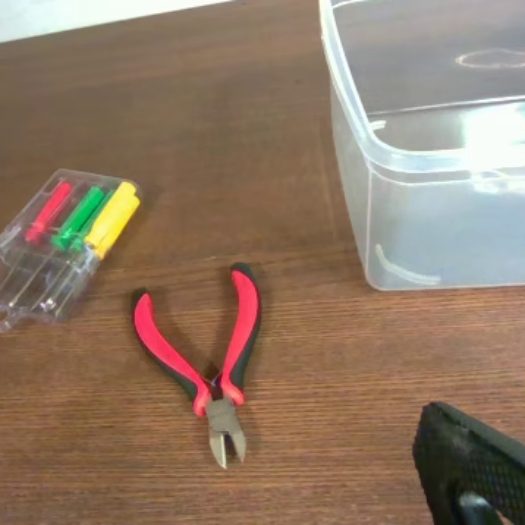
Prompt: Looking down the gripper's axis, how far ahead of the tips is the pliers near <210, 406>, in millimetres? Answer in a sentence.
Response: Measured along the approach axis, the fingertips are short of the pliers near <210, 406> by 98 mm.

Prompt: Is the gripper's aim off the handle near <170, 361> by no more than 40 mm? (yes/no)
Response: no

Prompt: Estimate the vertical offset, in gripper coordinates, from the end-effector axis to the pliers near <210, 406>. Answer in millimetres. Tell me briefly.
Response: Go 85 mm down.

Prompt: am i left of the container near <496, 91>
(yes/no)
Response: yes

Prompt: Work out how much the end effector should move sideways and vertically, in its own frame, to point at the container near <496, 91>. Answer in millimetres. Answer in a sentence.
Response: Move the gripper 208 mm to the right and 35 mm up.

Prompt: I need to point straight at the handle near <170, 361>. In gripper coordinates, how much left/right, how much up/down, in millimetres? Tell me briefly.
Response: Shift 11 mm to the left and 76 mm down.

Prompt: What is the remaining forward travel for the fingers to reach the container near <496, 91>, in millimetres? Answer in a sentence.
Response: Moving straight along its axis, the tool tip reaches the level of the container near <496, 91> after 272 mm.

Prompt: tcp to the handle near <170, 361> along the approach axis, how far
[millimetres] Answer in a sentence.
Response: The along-axis distance from the fingertips to the handle near <170, 361> works out to 121 mm.

